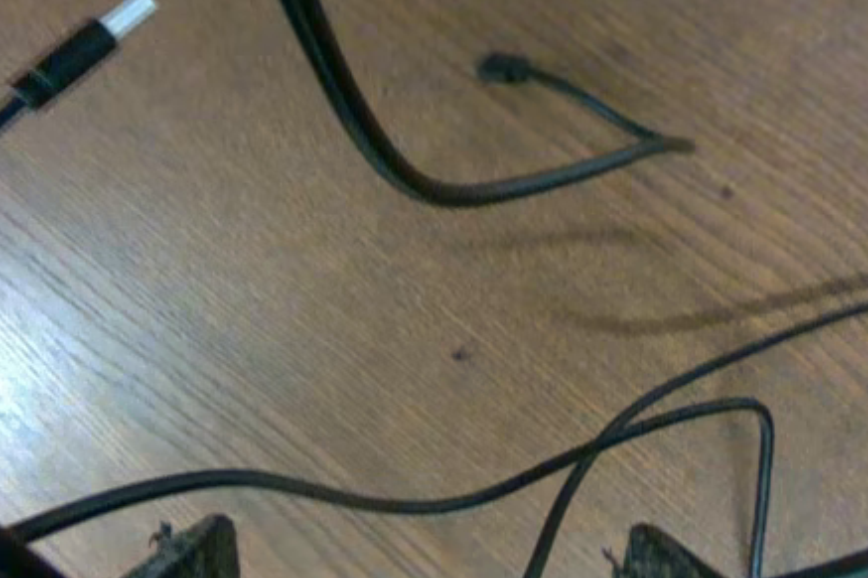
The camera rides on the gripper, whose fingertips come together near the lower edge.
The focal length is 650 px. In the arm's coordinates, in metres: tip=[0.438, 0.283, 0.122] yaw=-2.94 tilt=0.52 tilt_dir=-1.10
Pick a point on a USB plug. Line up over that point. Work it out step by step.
USB plug: at (86, 50)
Where the gripper would land: (495, 446)
Offset right in the picture ≈ -0.162 m
Offset up in the picture ≈ 0.152 m
Picture right, in the arm's axes = (cos(yaw), sin(yaw)) = (cos(-2.94), sin(-2.94)) = (-0.980, -0.200)
Picture up, in the arm's axes = (-sin(yaw), cos(yaw)) = (0.200, -0.980)
Move = offset right × picture right + offset up × picture up = -0.162 × (-0.980, -0.200) + 0.152 × (0.200, -0.980) = (0.189, -0.117) m
Goal = tip + move = (0.438, 0.283) + (0.189, -0.117) = (0.627, 0.166) m
Distance to move = √(0.189² + (-0.117)²) = 0.222 m
Already lined up (within 0.02 m)? 0.222 ≥ 0.02, so no
